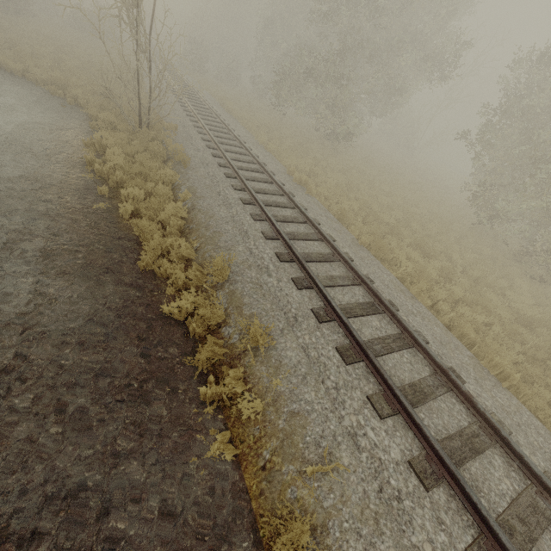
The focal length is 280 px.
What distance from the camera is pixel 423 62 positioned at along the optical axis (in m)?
17.2

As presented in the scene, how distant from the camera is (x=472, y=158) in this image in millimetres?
15586

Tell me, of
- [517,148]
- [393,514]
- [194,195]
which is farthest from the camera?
[517,148]

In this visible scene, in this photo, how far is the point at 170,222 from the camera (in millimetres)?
7645

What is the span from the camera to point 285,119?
26.1 m

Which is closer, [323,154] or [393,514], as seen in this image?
[393,514]

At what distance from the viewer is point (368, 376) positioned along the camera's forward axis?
16.4 feet

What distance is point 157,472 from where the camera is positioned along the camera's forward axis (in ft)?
12.0

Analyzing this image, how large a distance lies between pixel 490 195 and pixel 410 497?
16514mm

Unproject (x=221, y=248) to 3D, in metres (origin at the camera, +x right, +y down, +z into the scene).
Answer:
(-1.36, -0.69, 6.96)

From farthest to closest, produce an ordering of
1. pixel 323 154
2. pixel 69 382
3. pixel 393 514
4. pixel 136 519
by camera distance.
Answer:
pixel 323 154, pixel 69 382, pixel 393 514, pixel 136 519

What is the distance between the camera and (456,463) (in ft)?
13.6

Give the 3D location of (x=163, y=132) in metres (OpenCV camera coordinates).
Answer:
(-5.09, -6.50, 12.49)

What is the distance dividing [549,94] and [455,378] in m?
16.5

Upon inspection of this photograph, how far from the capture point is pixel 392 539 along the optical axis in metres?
3.35

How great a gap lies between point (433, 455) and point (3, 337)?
271 inches

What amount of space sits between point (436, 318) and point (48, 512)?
355 inches

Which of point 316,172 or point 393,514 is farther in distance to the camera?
point 316,172

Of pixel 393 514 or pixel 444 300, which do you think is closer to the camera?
pixel 393 514

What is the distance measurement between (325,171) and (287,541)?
16408 mm

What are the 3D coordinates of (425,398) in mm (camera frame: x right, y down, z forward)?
(2688, 2195, 4930)

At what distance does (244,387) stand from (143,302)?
281 cm

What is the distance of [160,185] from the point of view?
8570 mm
